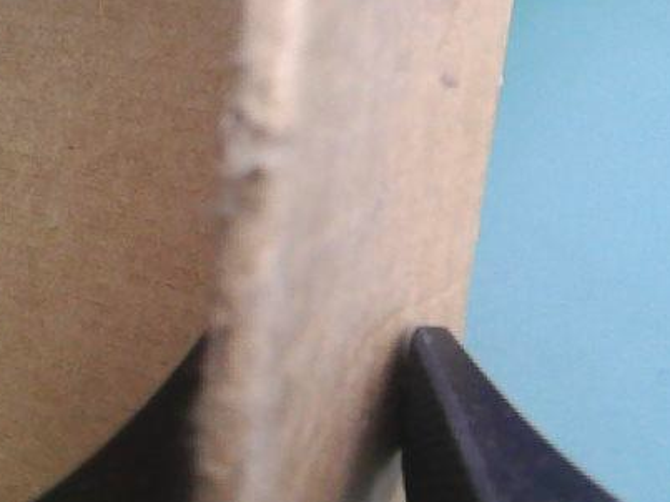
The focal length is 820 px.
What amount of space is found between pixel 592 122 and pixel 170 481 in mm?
391

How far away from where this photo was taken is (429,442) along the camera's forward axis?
103 millimetres

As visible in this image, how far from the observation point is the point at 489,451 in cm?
8.8

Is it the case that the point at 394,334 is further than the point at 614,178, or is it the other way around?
the point at 614,178

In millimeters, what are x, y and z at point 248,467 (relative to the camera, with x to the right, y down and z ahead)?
(-9, 21, 83)

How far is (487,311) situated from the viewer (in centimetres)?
40.9

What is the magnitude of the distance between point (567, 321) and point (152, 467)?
34.9 cm

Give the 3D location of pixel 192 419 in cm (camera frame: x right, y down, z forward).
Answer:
(-1.6, 1.8, 9.2)

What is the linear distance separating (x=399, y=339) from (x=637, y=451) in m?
0.313

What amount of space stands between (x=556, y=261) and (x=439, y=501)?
1.085 feet

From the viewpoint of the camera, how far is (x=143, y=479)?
8.1cm

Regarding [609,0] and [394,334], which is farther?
[609,0]

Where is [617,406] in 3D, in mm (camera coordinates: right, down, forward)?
(131, 71, 396)

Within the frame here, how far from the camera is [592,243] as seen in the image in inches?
16.33

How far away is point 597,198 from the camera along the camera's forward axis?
16.54 inches

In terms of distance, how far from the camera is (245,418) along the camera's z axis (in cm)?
8.3

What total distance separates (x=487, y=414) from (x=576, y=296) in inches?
12.96

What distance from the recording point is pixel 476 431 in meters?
0.092

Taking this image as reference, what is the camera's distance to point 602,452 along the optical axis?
392mm

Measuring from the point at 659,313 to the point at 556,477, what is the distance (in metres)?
0.349
